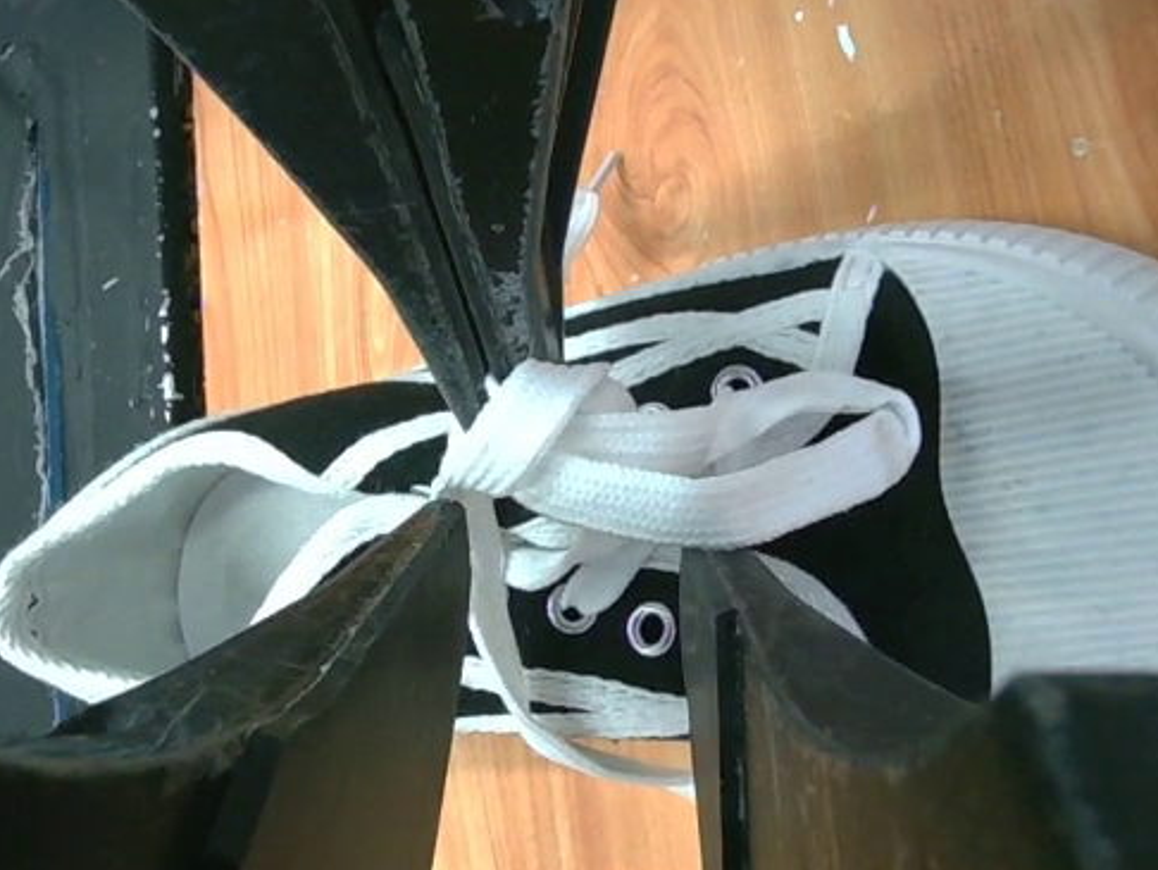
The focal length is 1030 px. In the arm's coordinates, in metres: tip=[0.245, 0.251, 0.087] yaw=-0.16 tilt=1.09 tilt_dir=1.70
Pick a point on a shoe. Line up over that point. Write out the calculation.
Shoe: at (961, 413)
Going straight down, the gripper lands at: (625, 534)
Gap right in the image ≈ 0.050 m
Gap up in the image ≈ 0.018 m
Image right, in the arm's axes = (cos(yaw), sin(yaw)) = (cos(-0.16), sin(-0.16)) = (0.987, -0.159)
Image up, in the arm's axes = (-sin(yaw), cos(yaw)) = (0.159, 0.987)
Move = gap right × image right + gap up × image up = 0.050 × (0.987, -0.159) + 0.018 × (0.159, 0.987) = (0.052, 0.010) m
New position = tip + move = (0.245, 0.251) + (0.052, 0.010) = (0.297, 0.261) m
Length of the move = √(0.052² + 0.010²) = 0.053 m
Lined up before moving (within 0.02 m)? 0.053 ≥ 0.02, so no
